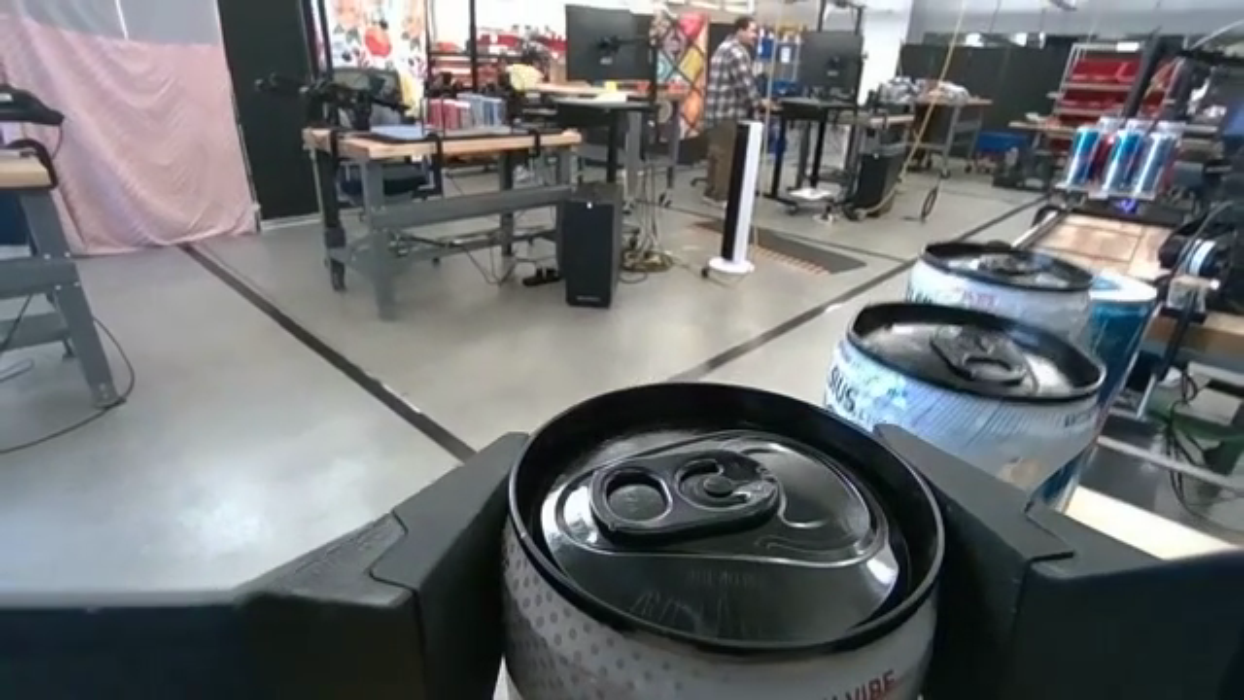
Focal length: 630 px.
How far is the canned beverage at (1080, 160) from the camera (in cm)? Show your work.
Real size ~ 14.2 cm
Endpoints: (1073, 186), (1091, 125)
Apparent size = sqrt((1091 - 1073)**2 + (186 - 125)**2) = 64 px
Depth = focal length * real size / apparent size = 630 * 14.2 / 64 = 139.8 cm
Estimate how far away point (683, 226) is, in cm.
508.0
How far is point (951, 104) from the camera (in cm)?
592.0
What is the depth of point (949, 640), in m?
0.076
